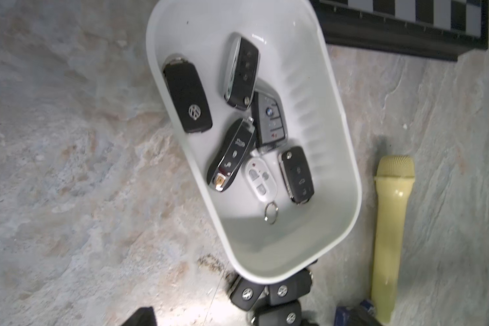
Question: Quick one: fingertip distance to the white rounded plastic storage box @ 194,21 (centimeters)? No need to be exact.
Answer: 22 centimeters.

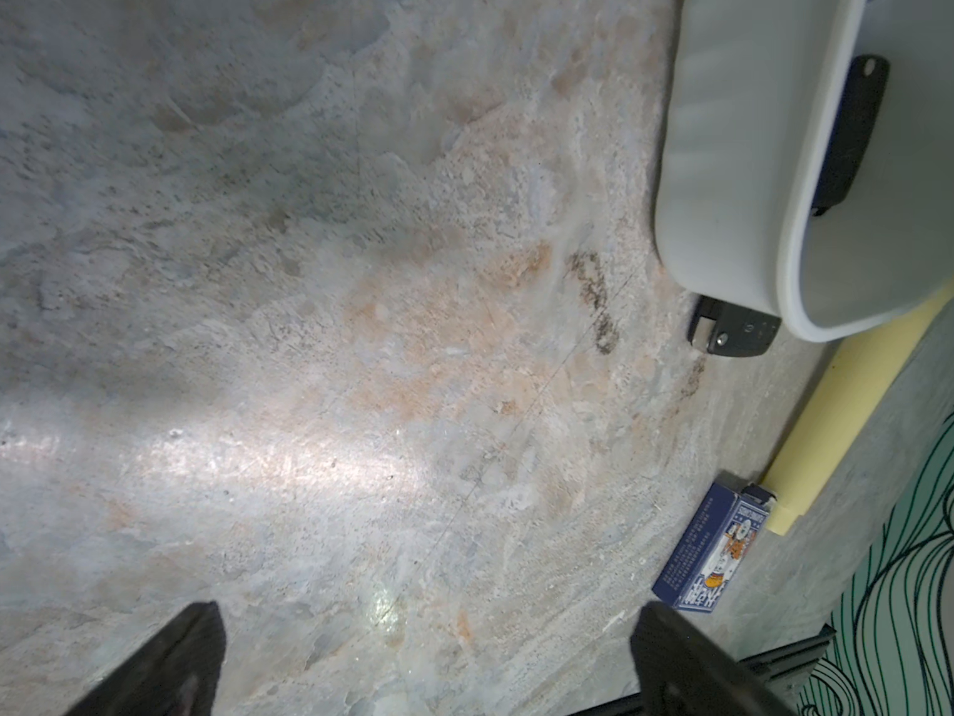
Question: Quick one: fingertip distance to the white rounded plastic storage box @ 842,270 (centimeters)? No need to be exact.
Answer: 26 centimeters.

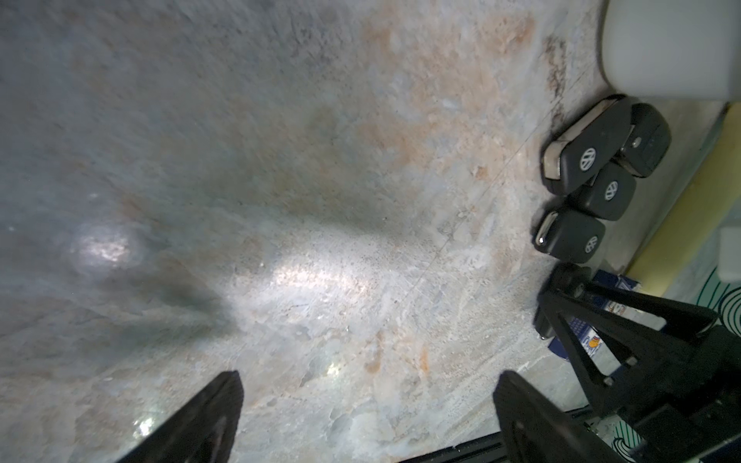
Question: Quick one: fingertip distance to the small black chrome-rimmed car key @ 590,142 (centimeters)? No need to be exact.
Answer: 17 centimeters.

